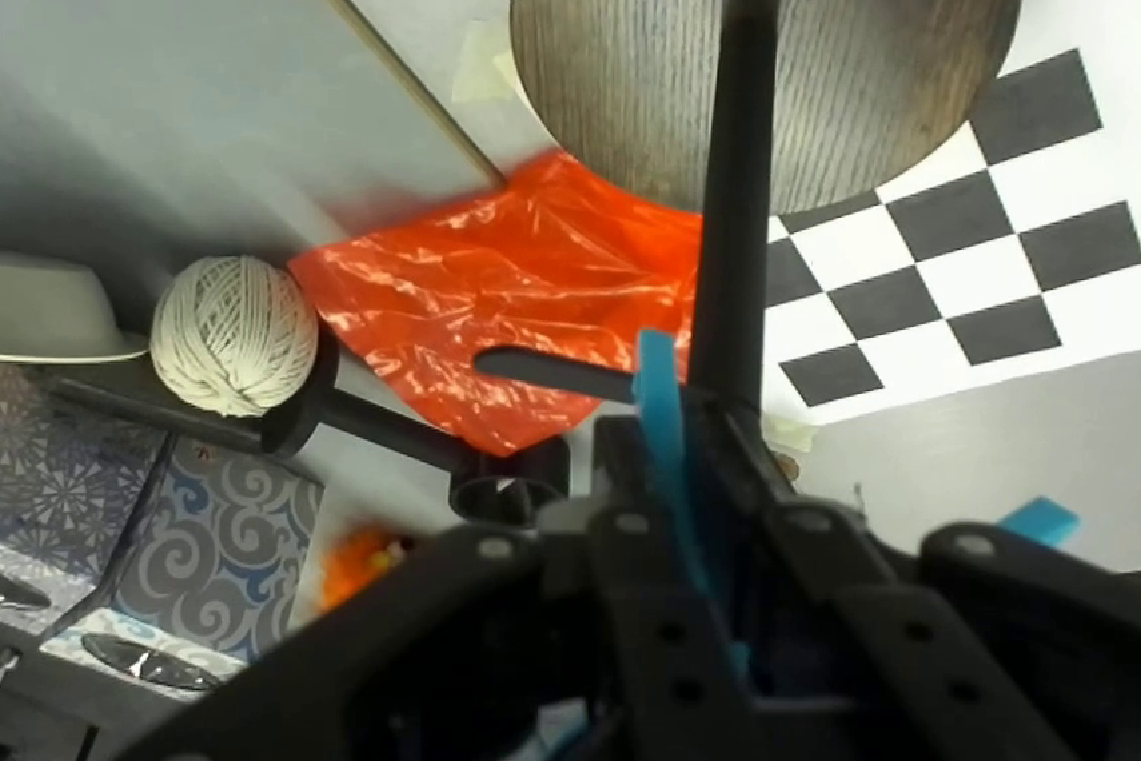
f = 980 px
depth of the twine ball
45.2 cm
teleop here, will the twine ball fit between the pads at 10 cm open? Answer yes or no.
yes
